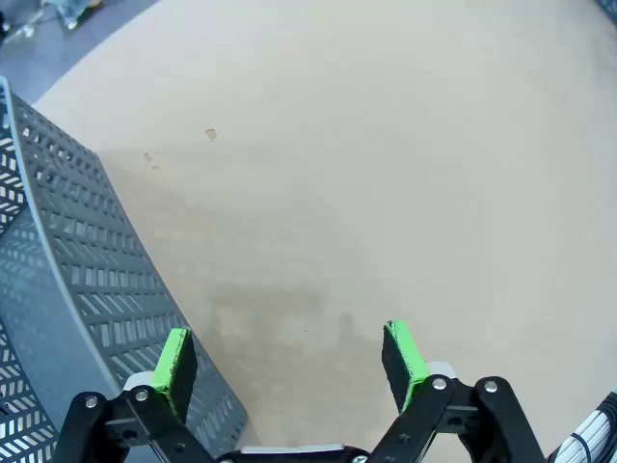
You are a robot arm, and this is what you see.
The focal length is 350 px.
> What distance separates point (123,310) from the camera?
171mm.
> Is point (440,399) farther from the camera than point (361,285), or is it the other way around?
Point (361,285).
> How far off is point (459,267) from whoever took this picture?
245mm.
> Depth of point (73,141) from the viewer?
229mm.
> what is distance of point (381,249) to the camera
250mm.
> Along the viewing direction, how far away is point (361,102)?
264mm.
